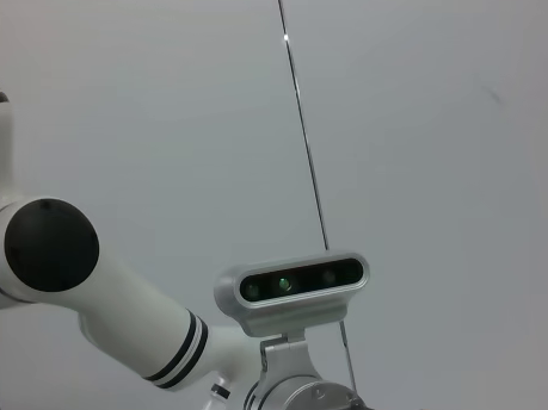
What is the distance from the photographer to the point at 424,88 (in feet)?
2.894

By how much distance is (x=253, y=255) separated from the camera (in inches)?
33.38

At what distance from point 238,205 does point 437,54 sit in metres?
0.308

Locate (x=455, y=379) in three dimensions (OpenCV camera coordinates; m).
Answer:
(0.210, 0.203, 0.841)

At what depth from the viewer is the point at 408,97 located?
0.880 metres

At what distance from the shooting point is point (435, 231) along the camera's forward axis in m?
0.861

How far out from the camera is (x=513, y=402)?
2.754 feet

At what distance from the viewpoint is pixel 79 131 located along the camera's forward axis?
850 mm

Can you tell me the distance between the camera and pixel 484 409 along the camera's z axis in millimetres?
838

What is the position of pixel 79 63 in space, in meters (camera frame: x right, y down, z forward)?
(-0.230, -0.168, 0.860)

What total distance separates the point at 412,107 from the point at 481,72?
97mm

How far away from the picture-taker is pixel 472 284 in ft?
2.806

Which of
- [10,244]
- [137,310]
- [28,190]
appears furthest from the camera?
[28,190]

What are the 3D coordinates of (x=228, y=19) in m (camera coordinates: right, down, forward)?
(-0.055, -0.226, 0.879)

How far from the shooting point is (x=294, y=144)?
866mm

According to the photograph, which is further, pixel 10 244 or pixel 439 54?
pixel 439 54

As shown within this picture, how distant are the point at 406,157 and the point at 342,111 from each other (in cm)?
9.6

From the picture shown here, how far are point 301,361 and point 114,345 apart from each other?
12.7 centimetres

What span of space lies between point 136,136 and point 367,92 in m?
0.282

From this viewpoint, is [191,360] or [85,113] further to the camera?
[85,113]

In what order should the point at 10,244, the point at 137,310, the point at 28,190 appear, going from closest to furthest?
1. the point at 10,244
2. the point at 137,310
3. the point at 28,190

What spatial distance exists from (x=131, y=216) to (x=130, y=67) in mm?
179

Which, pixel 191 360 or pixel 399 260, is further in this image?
pixel 399 260
